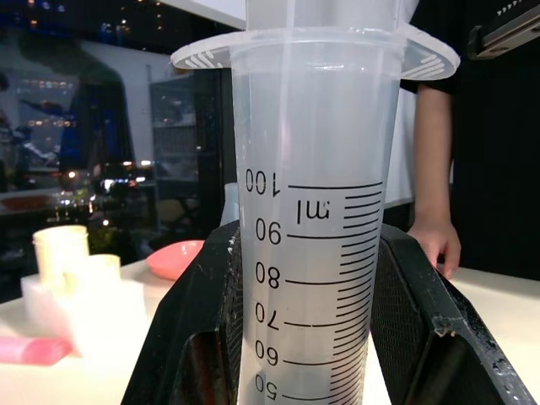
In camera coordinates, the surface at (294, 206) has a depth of 0.067 meters.
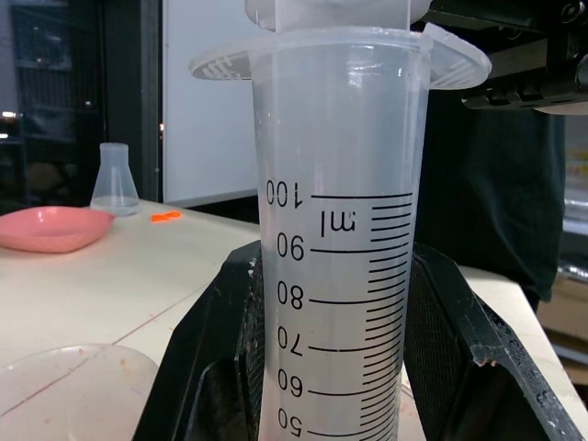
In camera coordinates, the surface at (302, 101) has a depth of 0.067 meters.
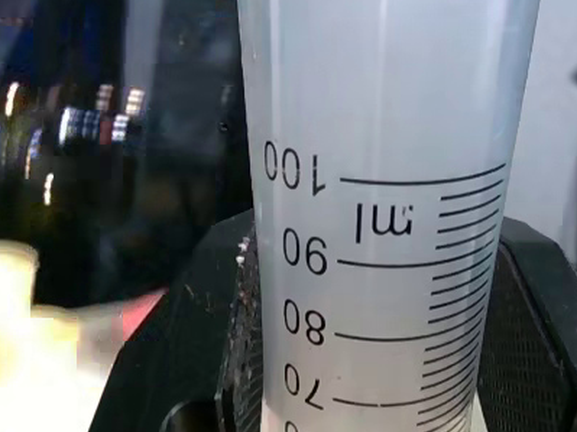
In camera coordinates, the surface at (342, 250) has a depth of 0.067 meters.
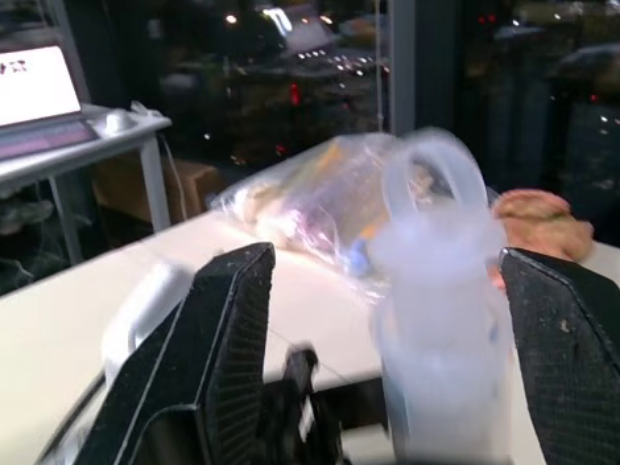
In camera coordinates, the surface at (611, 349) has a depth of 0.064 meters.
